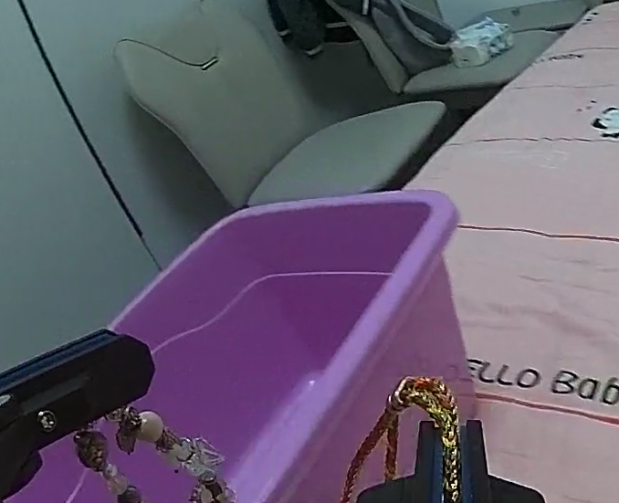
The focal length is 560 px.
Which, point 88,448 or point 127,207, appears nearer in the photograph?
point 88,448

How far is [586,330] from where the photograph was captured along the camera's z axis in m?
0.451

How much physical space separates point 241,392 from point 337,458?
0.254m

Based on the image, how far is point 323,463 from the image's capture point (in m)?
0.263

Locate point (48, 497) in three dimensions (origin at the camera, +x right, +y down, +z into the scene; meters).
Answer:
(-0.208, 0.172, 0.363)

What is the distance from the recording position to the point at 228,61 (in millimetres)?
1304

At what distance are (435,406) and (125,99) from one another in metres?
1.316

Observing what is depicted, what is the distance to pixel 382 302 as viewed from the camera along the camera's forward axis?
29.8 centimetres

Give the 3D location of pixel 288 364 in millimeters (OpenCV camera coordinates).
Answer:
(-23, 111, 552)

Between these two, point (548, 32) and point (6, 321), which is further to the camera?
point (548, 32)

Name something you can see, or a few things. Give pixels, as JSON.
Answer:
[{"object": "pale beaded bracelet", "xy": [160, 484]}]

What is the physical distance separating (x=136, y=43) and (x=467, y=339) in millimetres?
1018

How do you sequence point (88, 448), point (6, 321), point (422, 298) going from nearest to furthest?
point (88, 448) → point (422, 298) → point (6, 321)

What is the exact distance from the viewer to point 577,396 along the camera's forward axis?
396mm

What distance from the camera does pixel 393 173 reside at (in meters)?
1.041

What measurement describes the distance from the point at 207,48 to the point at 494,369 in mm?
1088

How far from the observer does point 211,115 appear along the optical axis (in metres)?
1.224

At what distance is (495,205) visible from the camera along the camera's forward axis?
27.54 inches
